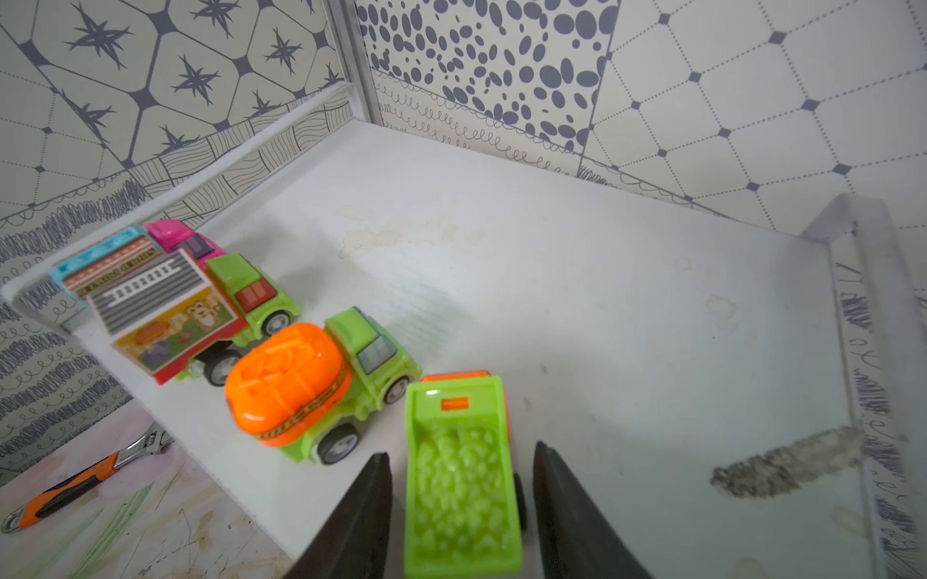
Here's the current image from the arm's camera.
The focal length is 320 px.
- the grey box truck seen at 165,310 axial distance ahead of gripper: 22 mm
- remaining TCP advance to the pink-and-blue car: 55 mm
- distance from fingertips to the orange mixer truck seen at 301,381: 51 mm
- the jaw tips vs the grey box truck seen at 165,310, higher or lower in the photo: lower
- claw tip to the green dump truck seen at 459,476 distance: 17 mm
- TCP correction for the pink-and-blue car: left by 131 mm / up by 44 mm
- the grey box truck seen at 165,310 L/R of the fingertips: left
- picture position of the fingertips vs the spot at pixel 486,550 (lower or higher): higher
